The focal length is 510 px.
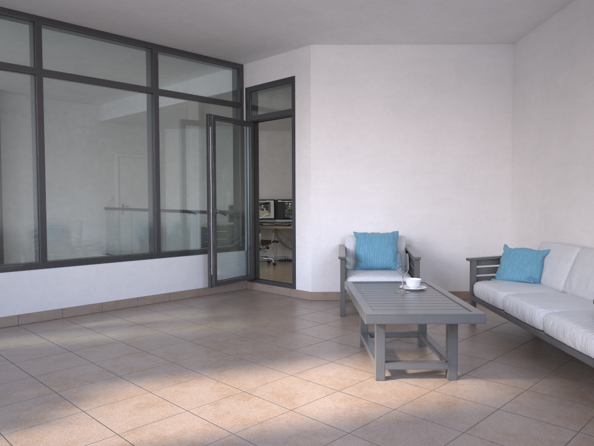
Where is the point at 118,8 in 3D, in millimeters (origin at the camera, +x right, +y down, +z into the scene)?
(-1630, -1953, 4686)

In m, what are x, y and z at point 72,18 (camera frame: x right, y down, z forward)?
(-2.16, -1.96, 4.95)

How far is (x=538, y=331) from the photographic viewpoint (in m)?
3.53

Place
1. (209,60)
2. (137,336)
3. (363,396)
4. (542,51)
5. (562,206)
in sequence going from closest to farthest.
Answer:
(363,396) < (137,336) < (562,206) < (542,51) < (209,60)

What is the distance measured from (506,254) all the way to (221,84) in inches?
153

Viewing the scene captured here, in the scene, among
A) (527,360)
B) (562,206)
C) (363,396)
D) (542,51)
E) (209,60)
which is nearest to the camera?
(363,396)

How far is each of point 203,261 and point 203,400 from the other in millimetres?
3386

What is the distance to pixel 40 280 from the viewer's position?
4.91 m

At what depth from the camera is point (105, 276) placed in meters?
5.36

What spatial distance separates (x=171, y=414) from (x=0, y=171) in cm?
319

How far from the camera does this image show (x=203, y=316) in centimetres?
510

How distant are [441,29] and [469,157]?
4.73 ft

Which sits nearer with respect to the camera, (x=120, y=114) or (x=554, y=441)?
(x=554, y=441)

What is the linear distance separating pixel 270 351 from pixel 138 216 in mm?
2569

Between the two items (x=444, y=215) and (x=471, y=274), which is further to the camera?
(x=444, y=215)

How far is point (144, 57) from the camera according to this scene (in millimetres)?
5671

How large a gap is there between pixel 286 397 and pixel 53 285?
3078 millimetres

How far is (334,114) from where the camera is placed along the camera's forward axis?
583 centimetres

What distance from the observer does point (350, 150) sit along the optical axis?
5.85m

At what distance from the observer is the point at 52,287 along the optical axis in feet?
16.3

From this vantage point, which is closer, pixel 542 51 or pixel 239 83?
pixel 542 51

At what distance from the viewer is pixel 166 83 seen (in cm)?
587

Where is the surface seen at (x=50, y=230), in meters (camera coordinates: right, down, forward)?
(-2.40, 0.08, 5.02)
